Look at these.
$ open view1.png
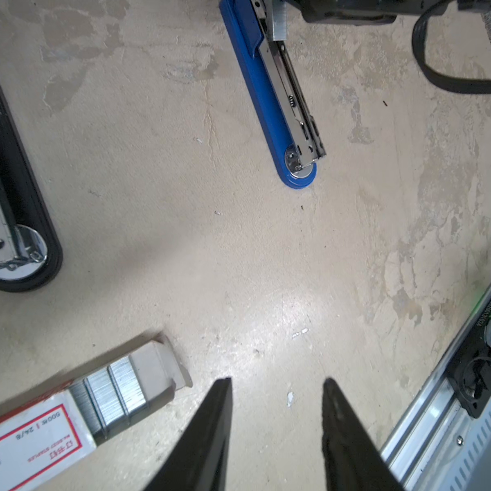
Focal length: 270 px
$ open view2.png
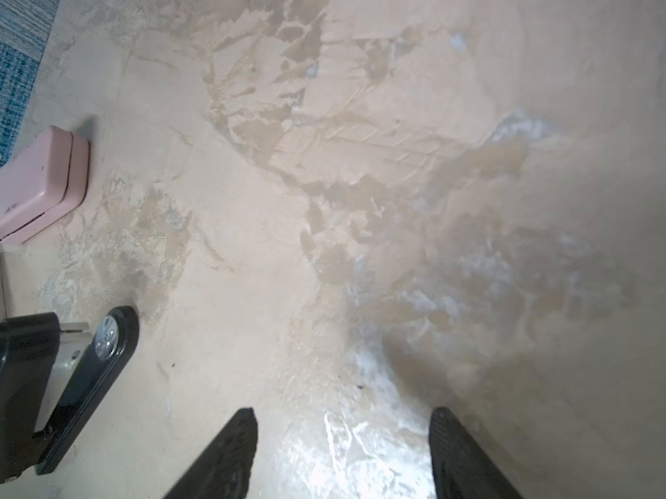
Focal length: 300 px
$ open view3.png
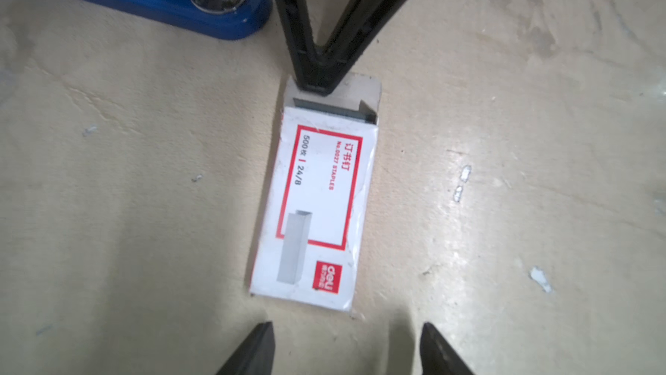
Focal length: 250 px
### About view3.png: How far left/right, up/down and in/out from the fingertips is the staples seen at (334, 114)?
3 mm left, 67 mm up and 57 mm forward in the gripper frame.

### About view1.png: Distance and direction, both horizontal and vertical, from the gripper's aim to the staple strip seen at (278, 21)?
The offset is 6 mm right and 126 mm up.

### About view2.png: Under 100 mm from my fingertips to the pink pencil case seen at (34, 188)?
No

